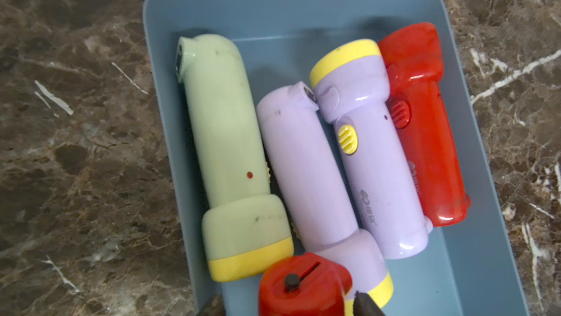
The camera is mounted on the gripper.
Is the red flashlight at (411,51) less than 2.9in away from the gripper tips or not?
No.

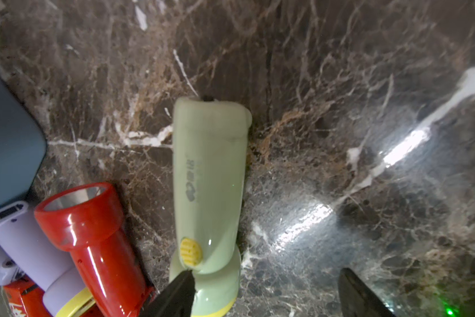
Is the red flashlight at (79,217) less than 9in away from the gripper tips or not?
Yes.

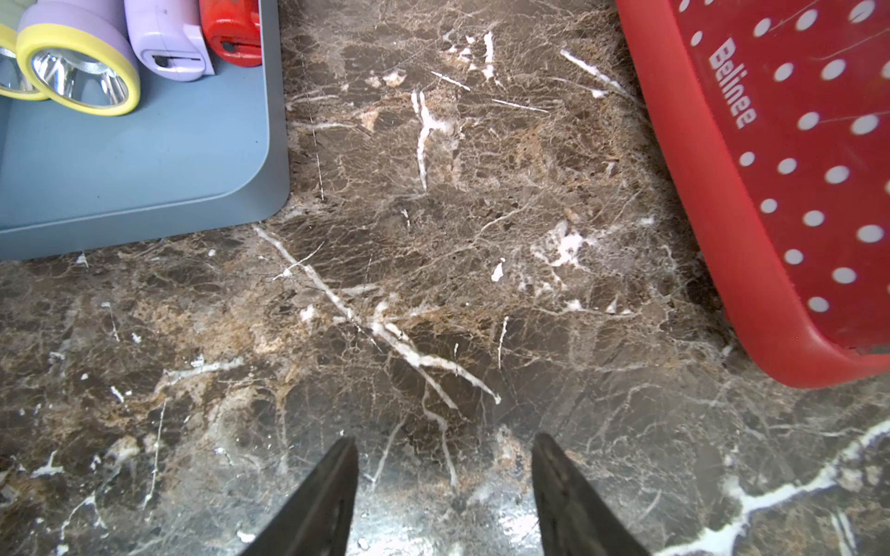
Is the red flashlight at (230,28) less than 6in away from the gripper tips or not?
No.

